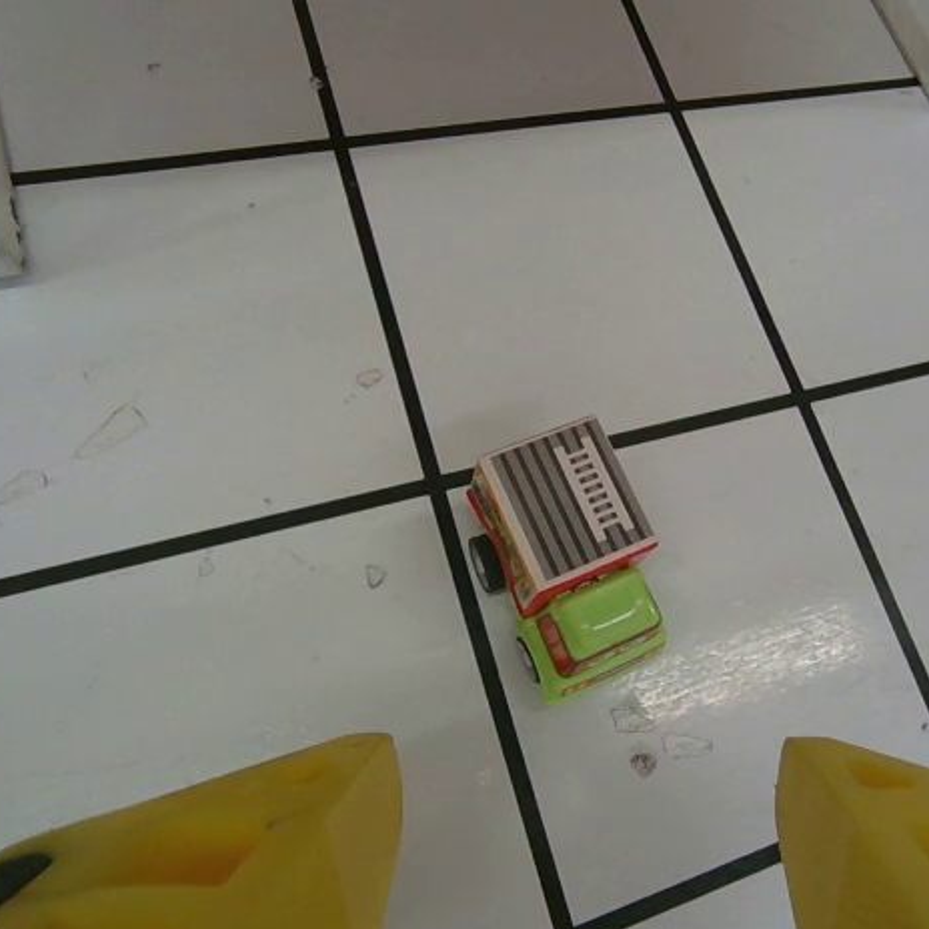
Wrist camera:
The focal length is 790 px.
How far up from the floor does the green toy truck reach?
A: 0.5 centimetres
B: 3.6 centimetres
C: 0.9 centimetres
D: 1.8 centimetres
B
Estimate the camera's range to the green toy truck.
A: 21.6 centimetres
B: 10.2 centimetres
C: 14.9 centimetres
C
